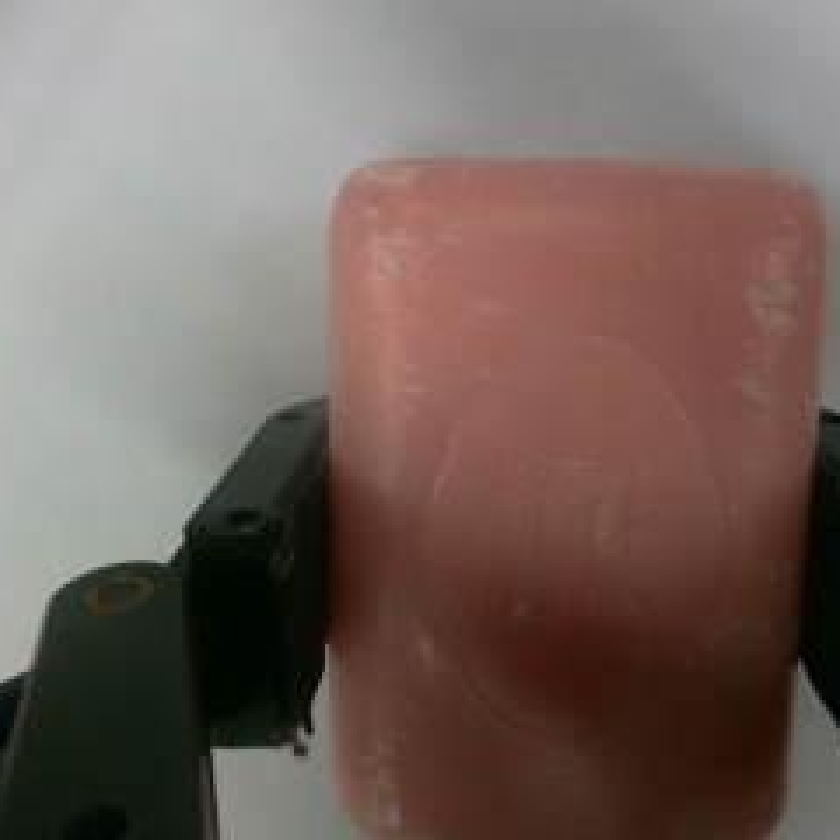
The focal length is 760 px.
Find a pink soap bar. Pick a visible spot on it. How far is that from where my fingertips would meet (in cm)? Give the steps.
Where the fingertips would meet: at (535, 463), depth ≈ 11.2 cm
Pink soap bar: at (575, 299), depth ≈ 6.8 cm
Forward = object depth − fingertip depth = 6.8 − 11.2 = -4.4 cm
Right of the fingertips ≈ 0.0 cm
Down from the fingertips ≈ -1.7 cm
Straight-line distance = √(forward² + right² + down²) = √((-4.4)² + 0.0² + (-1.7)²) = 4.7 cm
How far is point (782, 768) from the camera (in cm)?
7.7
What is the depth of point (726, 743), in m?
0.074
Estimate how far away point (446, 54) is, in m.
0.108
